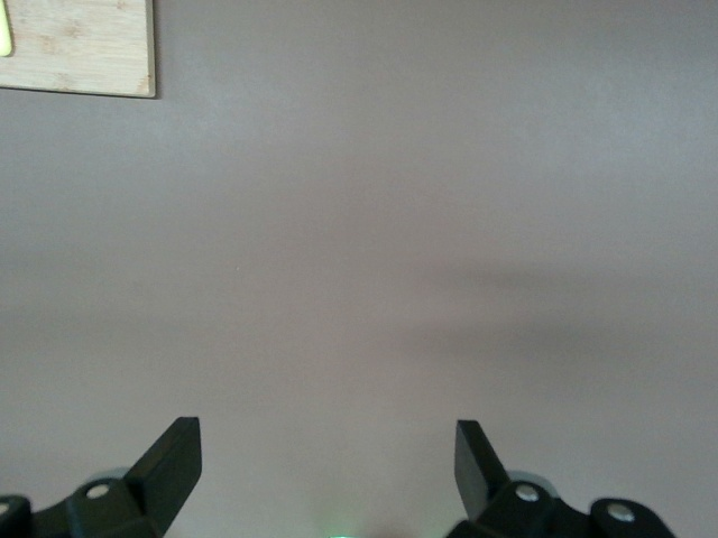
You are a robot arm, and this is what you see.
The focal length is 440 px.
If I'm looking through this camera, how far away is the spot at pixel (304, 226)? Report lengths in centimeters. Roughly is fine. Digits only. 55
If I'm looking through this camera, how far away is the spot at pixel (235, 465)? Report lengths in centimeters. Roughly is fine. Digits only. 63
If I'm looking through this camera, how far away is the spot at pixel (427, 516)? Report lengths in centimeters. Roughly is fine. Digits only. 65
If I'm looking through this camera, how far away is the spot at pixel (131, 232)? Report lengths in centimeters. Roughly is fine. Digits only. 55
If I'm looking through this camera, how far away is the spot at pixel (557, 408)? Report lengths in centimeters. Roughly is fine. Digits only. 61
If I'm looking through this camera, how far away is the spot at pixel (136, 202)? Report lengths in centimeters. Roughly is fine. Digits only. 54
